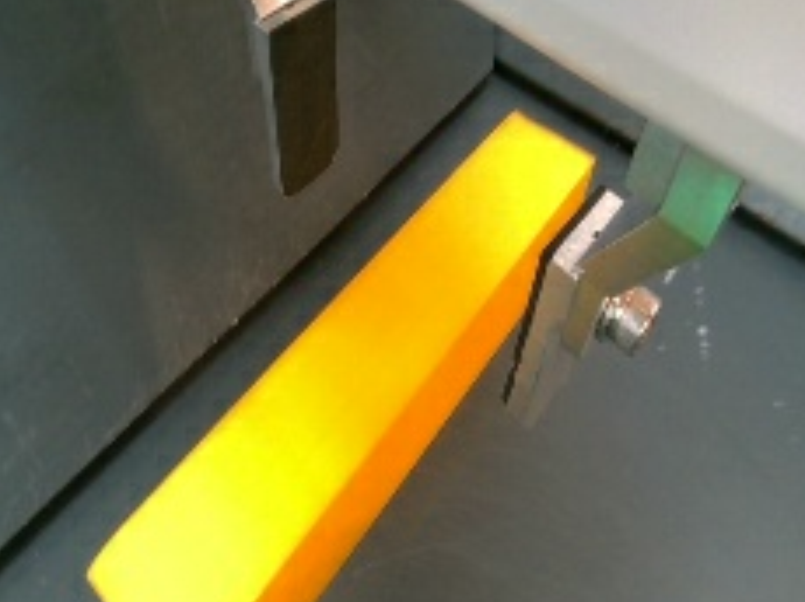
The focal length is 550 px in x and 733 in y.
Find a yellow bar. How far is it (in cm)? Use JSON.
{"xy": [208, 582], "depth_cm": 13.4}
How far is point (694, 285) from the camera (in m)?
0.231
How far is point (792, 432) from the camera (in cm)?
19.8
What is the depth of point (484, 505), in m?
0.184
